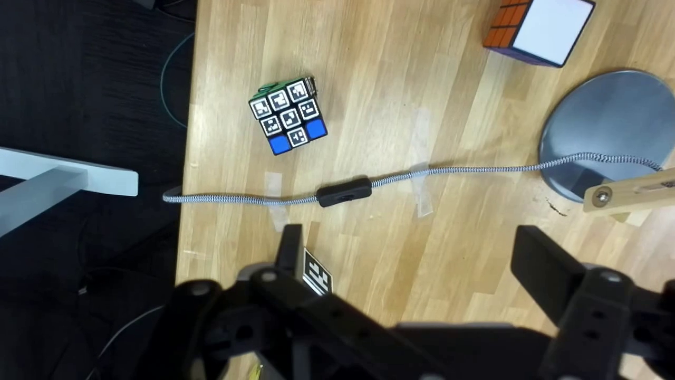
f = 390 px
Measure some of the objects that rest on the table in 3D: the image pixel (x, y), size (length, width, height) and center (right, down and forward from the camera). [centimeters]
- black inline cord switch: [361, 188]; [5.9, 2.0, 2.0]; [0.8, 0.1, 42.3] cm

